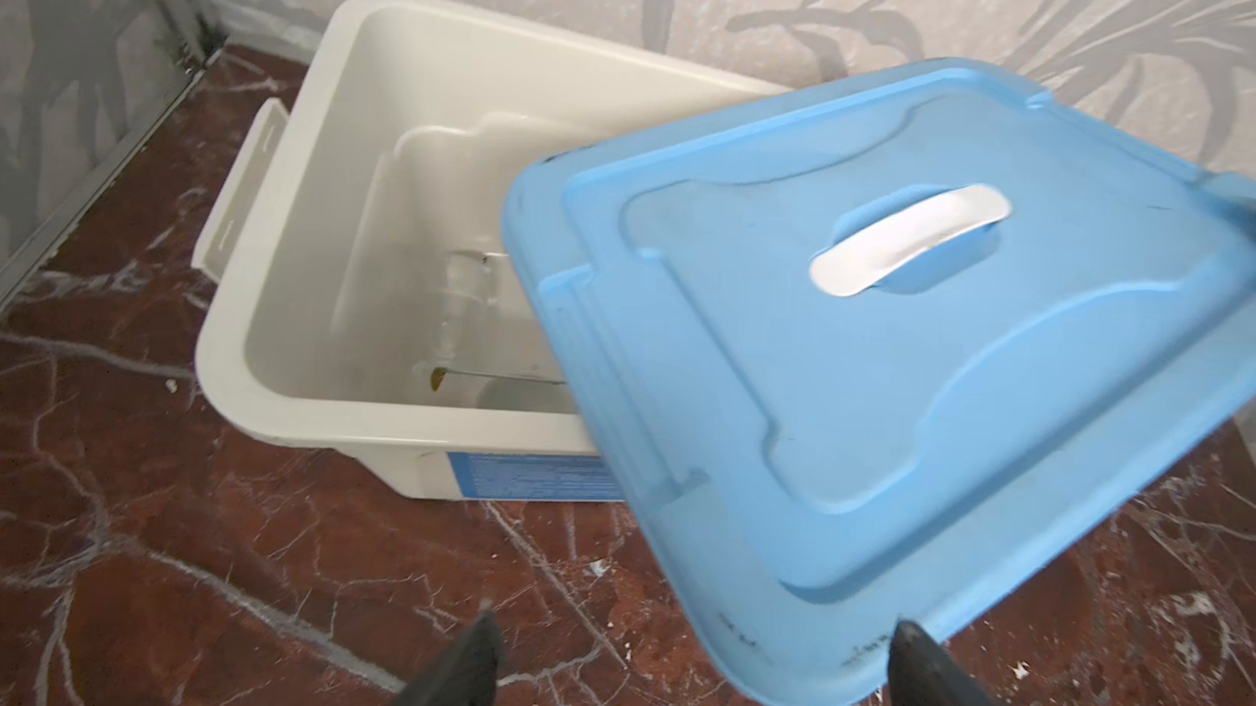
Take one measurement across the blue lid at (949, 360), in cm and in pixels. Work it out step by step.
Physical span ≈ 22.6 cm
Edges: (777, 96), (1070, 544)
Apparent span = √((1070 - 777)² + (544 - 96)²) = 535 px
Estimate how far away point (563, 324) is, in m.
0.180
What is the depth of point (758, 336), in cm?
18.0
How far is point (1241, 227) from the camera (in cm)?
23.1
